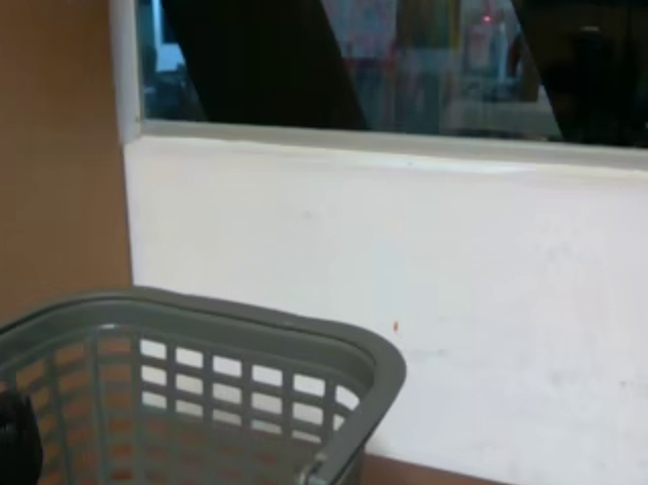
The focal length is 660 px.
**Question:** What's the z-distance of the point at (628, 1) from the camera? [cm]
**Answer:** 59.8

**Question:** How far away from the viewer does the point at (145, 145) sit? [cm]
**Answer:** 79.0

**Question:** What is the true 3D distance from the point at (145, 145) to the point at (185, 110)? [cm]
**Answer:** 6.4

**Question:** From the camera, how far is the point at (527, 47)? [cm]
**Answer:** 64.2

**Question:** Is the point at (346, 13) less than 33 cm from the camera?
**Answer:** no

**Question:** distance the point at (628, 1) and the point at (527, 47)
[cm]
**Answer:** 10.1

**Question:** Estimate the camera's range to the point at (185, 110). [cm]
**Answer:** 80.2

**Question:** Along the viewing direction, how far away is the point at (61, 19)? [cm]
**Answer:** 67.8

